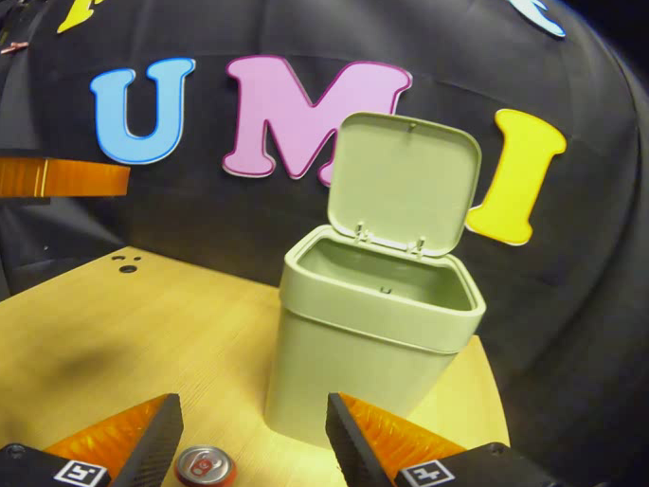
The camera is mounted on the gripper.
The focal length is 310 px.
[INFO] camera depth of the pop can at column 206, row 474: 16.9 centimeters
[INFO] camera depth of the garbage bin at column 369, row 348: 26.3 centimeters
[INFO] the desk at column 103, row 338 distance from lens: 43.9 centimeters
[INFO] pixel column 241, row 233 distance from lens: 71.0 centimeters
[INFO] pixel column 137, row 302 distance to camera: 58.6 centimeters
